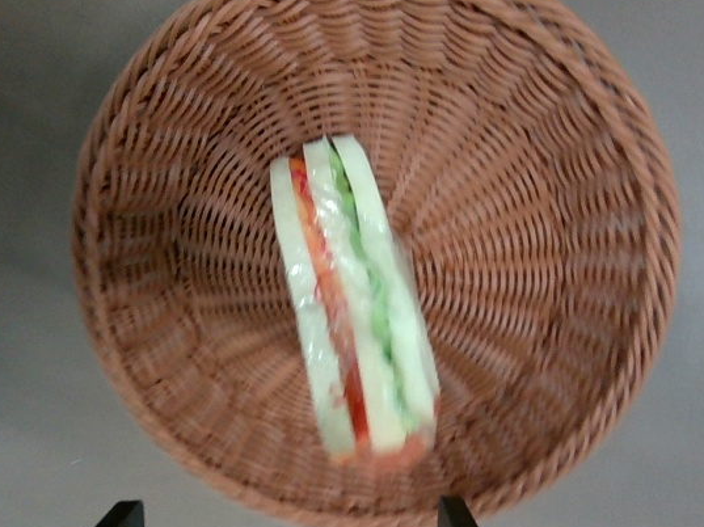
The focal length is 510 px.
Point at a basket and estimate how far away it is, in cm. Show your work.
Position in the image: (556, 188)
Endpoints: (74, 262), (678, 262)
Size in pixels = 678 - 74 = 604 px
Real size ≈ 28.7 cm
Distance = focal length × real size / size in pixels = 510 × 28.7 / 604 = 24.2 cm
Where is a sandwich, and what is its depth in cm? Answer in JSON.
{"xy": [353, 312], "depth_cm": 19.7}
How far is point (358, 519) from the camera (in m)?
0.28
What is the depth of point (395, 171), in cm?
26.9
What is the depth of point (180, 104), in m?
0.24
